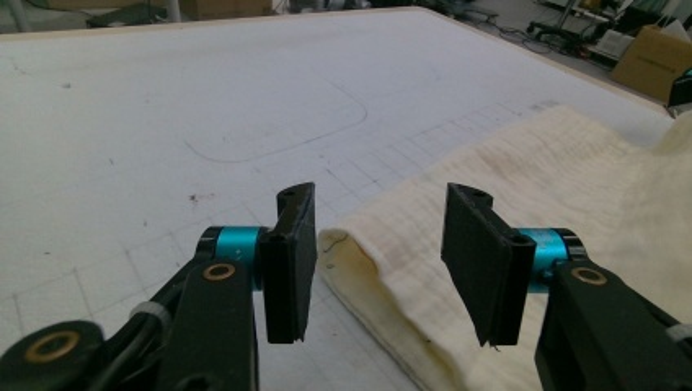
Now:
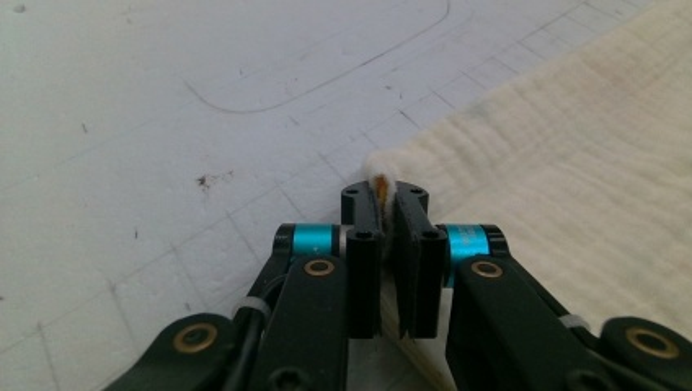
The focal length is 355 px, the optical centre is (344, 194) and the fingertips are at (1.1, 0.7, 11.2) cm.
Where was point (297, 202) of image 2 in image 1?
[256, 214]
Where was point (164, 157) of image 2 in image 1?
[167, 182]
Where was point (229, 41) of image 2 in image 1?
[217, 120]
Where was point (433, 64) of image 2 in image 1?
[351, 146]
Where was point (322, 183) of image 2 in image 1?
[272, 204]
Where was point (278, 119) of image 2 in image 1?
[246, 167]
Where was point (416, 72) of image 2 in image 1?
[340, 149]
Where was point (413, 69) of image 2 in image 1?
[338, 147]
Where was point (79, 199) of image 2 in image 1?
[105, 201]
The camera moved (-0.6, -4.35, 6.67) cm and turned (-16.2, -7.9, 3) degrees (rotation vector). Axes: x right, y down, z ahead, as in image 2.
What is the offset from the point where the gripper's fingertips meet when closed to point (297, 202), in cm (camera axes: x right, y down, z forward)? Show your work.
In image 1: (256, 214)
Lens distortion: small
Without the rotation = (256, 214) rotated by (16.2, 7.9, -3) degrees = (304, 116)
Parallax in y = 116 - 202 = -86 px
Pixels from centre = 116 - 194 = -78 px
Depth = (focal length × move down - pixels from centre × move ahead) / parallax = (355 × (-4.35) - (-78) × 6.67) / (-86) = (-1544.25 - (-520.26)) / (-86) = -1023.99 / (-86) = 11.9 cm
Right of the camera = (x - centre x) × depth / focal length = (297 - 344) × 11.9 / 355 = -1.6 cm
Down from the camera = (y - centre y) × depth / focal length = (202 - 194) × 11.9 / 355 = 0.3 cm
Offset = (right, down, depth) - fingertips = (-1.6, 0.3, 11.9) - (1.1, 0.7, 11.2) = (-2.7, -0.4, 0.7) cm
Between the fingers? maybe
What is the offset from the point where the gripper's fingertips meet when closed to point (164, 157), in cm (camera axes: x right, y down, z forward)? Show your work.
In image 1: (167, 182)
Lens distortion: small
Without the rotation = (167, 182) rotated by (16.2, 7.9, -3) degrees = (215, 90)
Parallax in y = 90 - 157 = -67 px
Pixels from centre = 90 - 194 = -104 px
Depth = (focal length × move down - pixels from centre × move ahead) / parallax = (355 × (-4.35) - (-104) × 6.67) / (-67) = (-1544.25 - (-693.68)) / (-67) = -850.57 / (-67) = 12.7 cm
Right of the camera = (x - centre x) × depth / focal length = (164 - 344) × 12.7 / 355 = -6.4 cm
Down from the camera = (y - centre y) × depth / focal length = (157 - 194) × 12.7 / 355 = -1.3 cm
Offset = (right, down, depth) - fingertips = (-6.4, -1.3, 12.7) - (1.1, 0.7, 11.2) = (-7.5, -2.0, 1.5) cm
Between the fingers? no
